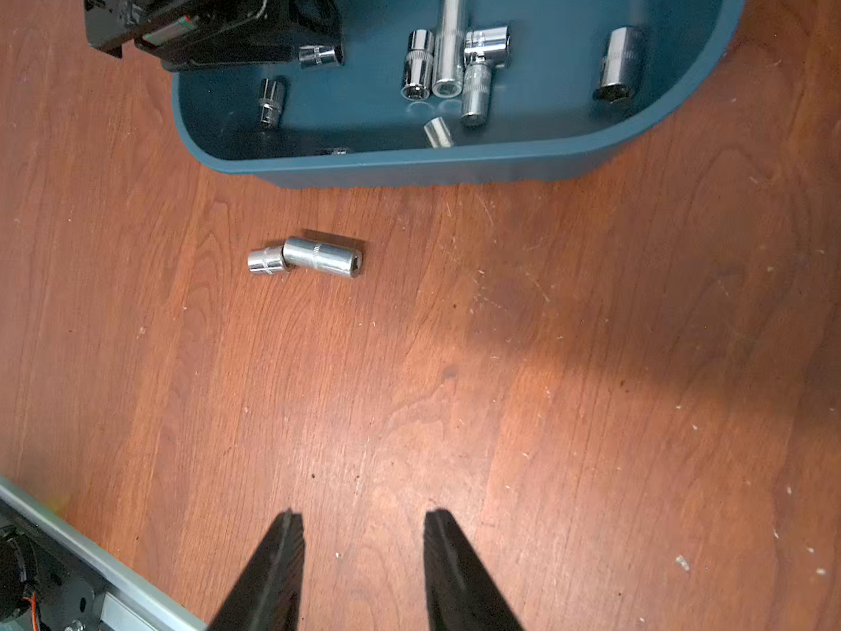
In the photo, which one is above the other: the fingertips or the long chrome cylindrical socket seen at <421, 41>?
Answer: In the photo, the long chrome cylindrical socket seen at <421, 41> is above the fingertips.
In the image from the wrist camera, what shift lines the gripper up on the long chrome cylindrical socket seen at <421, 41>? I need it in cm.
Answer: Translate 2.5 centimeters to the right and 11.9 centimeters up.
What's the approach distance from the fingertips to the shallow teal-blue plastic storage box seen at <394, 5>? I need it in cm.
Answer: Roughly 22.4 centimeters ahead of the tips.
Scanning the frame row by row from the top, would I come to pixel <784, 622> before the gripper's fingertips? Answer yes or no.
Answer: No.
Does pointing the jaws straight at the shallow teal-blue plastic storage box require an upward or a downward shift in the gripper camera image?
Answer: Up, in its own frame.
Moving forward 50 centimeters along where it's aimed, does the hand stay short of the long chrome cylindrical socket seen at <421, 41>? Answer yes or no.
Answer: no
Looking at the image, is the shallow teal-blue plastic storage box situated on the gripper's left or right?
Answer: From what I can see, right.
